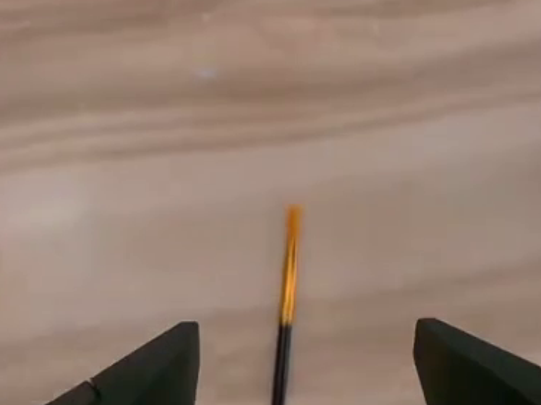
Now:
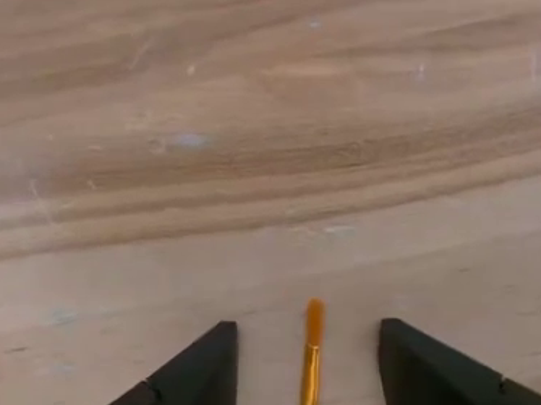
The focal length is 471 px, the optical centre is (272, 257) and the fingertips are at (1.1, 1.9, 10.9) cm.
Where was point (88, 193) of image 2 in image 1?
[123, 112]
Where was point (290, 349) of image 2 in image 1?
[273, 246]
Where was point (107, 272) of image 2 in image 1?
[134, 177]
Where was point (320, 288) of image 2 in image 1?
[299, 196]
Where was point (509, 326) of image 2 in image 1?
[437, 232]
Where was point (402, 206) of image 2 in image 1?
[362, 131]
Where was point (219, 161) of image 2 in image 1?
[224, 90]
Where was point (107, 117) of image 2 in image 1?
[142, 52]
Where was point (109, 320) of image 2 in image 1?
[134, 217]
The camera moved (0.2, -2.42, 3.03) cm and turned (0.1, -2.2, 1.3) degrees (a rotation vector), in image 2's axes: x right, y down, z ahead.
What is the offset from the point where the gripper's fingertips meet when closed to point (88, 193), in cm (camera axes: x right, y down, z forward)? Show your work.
In image 1: (123, 112)
Lens distortion: small
Without the rotation = (123, 112) rotated by (-0.1, 2.2, -1.3) degrees = (140, 118)
Parallax in y = 118 - 193 = -75 px
Pixels from centre = 118 - 257 = -139 px
Depth = (focal length * move down - pixels from centre * move ahead) / parallax = (471 * (-2.42) - (-139) * 3.03) / (-75) = (-1139.82 - (-421.17)) / (-75) = -718.65 / (-75) = 9.6 cm
Right of the camera = (x - centre x) * depth / focal length = (88 - 272) * 9.6 / 471 = -3.8 cm
Down from the camera = (y - centre y) * depth / focal length = (193 - 257) * 9.6 / 471 = -1.3 cm
Offset = (right, down, depth) - fingertips = (-3.8, -1.3, 9.6) - (1.1, 1.9, 10.9) = (-4.9, -3.2, -1.3) cm
Would the fingertips close on that exact spot? no
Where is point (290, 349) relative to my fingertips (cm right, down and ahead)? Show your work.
In image 1: (273, 246)
Lens distortion: small
Without the rotation = (273, 246) rotated by (-0.1, 2.2, -1.3) degrees = (291, 247)
Parallax in y = 247 - 349 = -102 px
Pixels from centre = 247 - 257 = -10 px
Depth = (focal length * move down - pixels from centre * move ahead) / parallax = (471 * (-2.42) - (-10) * 3.03) / (-102) = (-1139.82 - (-30.3)) / (-102) = -1109.52 / (-102) = 10.9 cm
Right of the camera = (x - centre x) * depth / focal length = (290 - 272) * 10.9 / 471 = 0.4 cm
Down from the camera = (y - centre y) * depth / focal length = (349 - 257) * 10.9 / 471 = 2.1 cm
Offset = (right, down, depth) - fingertips = (0.4, 2.1, 10.9) - (1.1, 1.9, 10.9) = (-0.7, 0.2, 0.0) cm
Would the fingertips close on that exact spot? yes
